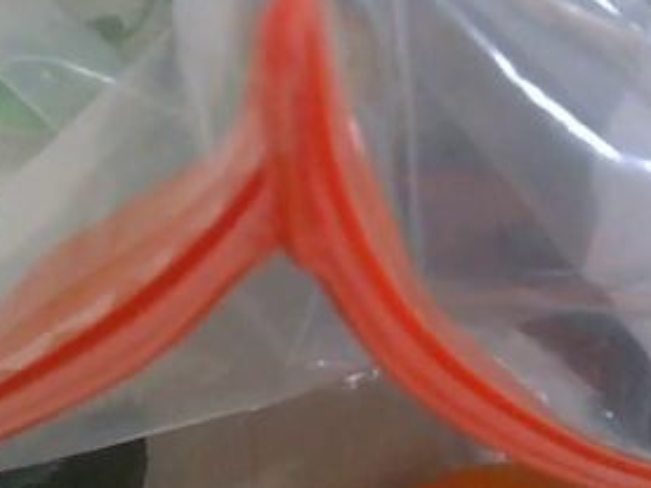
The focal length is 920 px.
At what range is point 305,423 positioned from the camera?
0.561 ft

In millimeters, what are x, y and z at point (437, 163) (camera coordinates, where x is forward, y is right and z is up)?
(147, 18, 13)

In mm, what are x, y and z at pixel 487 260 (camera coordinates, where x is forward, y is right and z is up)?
(146, 26, -3)

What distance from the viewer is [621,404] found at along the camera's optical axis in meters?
0.134

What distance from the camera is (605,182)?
0.447ft

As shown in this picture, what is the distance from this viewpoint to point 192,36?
14.4 cm

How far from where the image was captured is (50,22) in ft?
0.462

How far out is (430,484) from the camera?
15.1 cm

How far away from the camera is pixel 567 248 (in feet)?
0.464

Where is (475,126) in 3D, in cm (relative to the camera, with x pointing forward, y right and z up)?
(14.5, 2.4, 1.9)

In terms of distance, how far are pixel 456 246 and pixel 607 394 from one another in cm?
3.3

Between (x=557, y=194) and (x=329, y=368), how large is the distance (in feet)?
0.174

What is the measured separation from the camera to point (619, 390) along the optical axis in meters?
0.135

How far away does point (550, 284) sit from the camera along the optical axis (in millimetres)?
143
